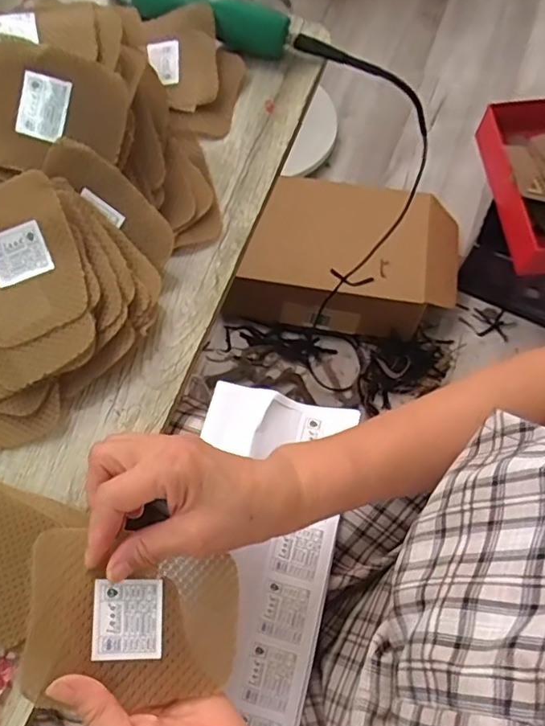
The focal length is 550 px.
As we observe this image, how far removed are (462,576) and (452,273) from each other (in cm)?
92.1

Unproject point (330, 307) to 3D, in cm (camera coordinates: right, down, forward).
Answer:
(10.2, -9.5, 105.4)

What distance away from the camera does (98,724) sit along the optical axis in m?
0.253

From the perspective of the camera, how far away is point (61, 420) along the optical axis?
1.362 ft

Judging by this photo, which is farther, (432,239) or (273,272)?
(273,272)

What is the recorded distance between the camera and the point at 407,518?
418 millimetres

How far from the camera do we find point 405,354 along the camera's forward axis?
3.528ft

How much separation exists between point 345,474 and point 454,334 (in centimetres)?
85.3

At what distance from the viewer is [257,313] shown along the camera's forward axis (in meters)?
1.079

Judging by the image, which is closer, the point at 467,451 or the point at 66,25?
the point at 467,451

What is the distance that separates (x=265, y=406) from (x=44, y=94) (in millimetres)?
309

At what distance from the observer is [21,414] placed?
1.344ft

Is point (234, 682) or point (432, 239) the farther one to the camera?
point (432, 239)

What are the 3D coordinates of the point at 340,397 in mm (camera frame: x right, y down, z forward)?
(121, 67, 1030)

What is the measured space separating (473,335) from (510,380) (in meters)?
0.789

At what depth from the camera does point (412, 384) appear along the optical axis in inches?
41.10

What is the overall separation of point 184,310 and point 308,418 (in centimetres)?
14.1

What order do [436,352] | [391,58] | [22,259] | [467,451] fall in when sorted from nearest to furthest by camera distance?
[467,451] < [22,259] < [436,352] < [391,58]

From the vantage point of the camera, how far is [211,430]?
0.445 m

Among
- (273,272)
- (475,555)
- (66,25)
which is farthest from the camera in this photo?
(273,272)

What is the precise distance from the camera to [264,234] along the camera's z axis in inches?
48.90

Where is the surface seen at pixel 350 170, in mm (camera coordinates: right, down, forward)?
(161, -407, 1299)

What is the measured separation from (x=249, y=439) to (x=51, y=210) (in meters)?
0.236
